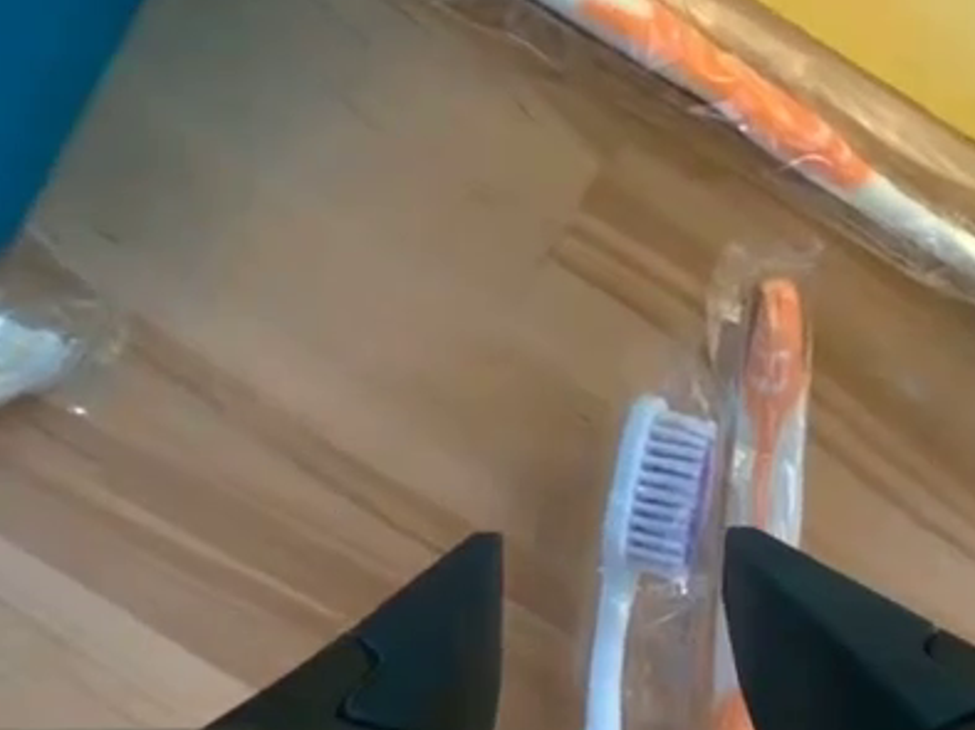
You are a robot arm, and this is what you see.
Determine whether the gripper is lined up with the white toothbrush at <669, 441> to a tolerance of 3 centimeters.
yes
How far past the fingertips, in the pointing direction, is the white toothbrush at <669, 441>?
1.7 inches from the fingertips.
